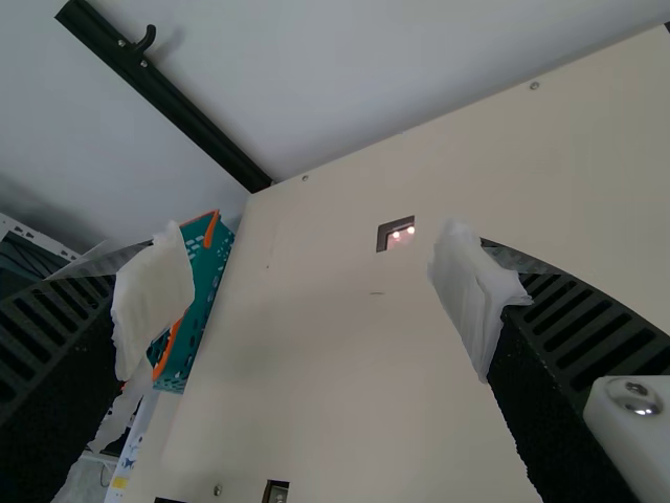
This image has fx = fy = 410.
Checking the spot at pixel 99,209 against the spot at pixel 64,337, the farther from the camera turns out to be the spot at pixel 99,209.
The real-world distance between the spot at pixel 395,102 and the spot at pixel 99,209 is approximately 88.2 cm.
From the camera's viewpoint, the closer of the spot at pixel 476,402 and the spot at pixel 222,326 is the spot at pixel 476,402.
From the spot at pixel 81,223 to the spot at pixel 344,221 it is 94.5 cm.
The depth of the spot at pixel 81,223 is 122.2 cm.
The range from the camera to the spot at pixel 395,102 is 73.3 cm.
